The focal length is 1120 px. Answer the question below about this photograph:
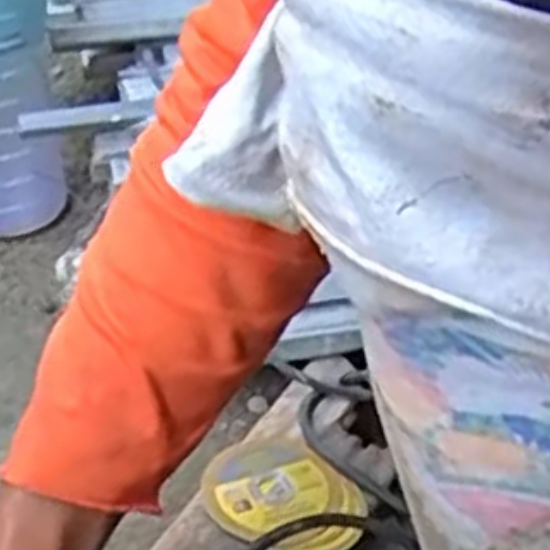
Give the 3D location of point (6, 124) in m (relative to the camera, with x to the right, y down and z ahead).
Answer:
(-0.222, -0.124, 0.908)

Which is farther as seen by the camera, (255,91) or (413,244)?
(255,91)

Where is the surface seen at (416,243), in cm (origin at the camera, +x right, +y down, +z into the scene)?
(2.7, -0.6, 22.2)

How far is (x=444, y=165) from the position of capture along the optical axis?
21.5 cm

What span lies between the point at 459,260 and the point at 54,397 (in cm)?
22.4

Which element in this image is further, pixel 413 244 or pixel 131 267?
pixel 131 267

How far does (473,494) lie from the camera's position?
0.298 metres

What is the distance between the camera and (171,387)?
414 mm

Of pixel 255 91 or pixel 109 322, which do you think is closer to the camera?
pixel 255 91

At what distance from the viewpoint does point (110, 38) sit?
101.2 centimetres

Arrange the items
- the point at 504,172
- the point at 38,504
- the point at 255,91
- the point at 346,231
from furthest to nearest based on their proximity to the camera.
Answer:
1. the point at 38,504
2. the point at 255,91
3. the point at 346,231
4. the point at 504,172

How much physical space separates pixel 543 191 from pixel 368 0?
47mm

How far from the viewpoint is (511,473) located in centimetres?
28.7

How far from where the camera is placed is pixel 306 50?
0.731 feet

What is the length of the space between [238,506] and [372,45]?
1.590ft

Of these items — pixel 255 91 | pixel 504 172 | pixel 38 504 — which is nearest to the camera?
pixel 504 172

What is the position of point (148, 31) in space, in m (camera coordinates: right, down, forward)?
(-0.116, -0.222, 1.017)

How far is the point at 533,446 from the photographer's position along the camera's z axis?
0.901ft

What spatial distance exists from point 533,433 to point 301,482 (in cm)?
41.3

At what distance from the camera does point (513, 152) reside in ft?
0.670

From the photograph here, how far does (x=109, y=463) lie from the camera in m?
0.406

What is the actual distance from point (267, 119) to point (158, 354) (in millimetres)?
114

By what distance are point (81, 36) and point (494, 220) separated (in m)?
0.832
